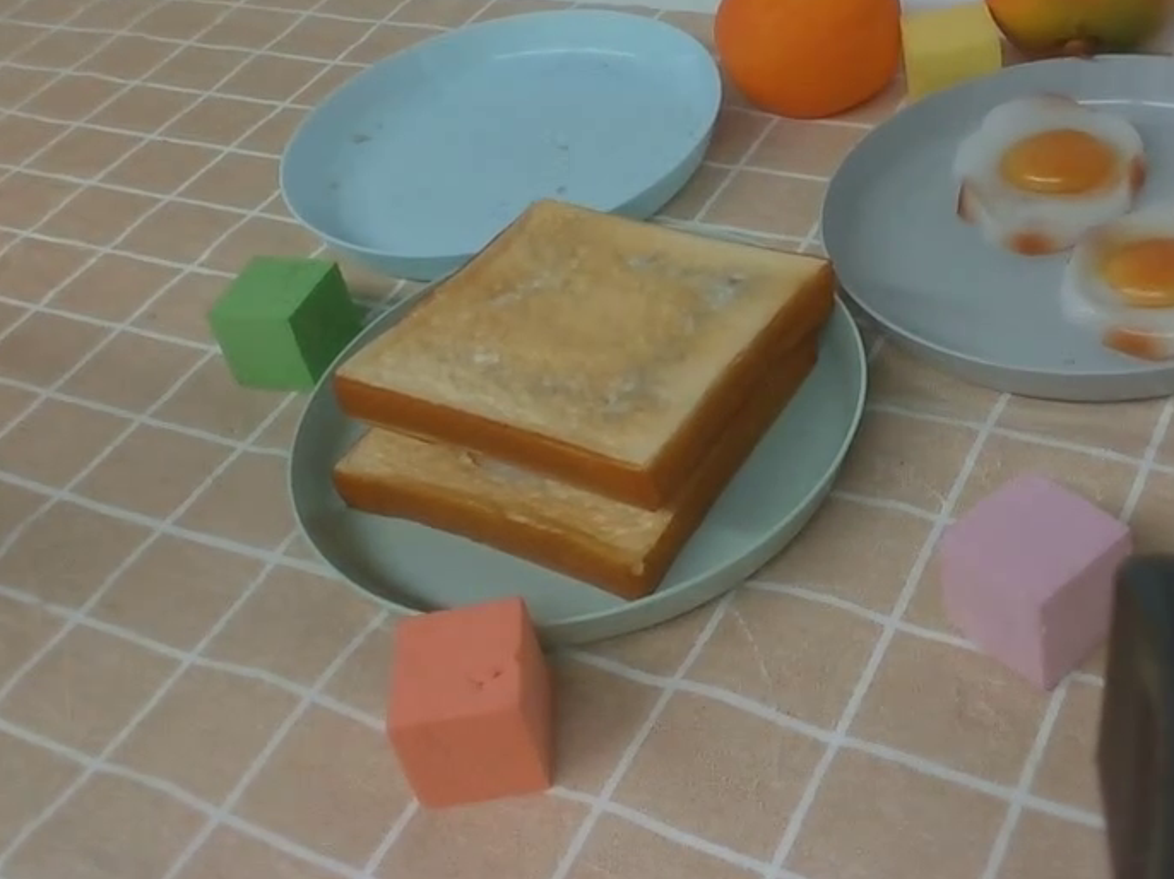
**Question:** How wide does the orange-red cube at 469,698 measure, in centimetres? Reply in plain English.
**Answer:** Approximately 4.4 centimetres.

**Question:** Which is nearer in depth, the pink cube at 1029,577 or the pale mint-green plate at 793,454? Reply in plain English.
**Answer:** The closer one is the pink cube.

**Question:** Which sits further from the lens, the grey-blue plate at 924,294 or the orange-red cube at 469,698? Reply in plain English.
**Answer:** The grey-blue plate, by depth.

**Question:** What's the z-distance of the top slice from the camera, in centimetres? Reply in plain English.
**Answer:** It's 48.8 centimetres away.

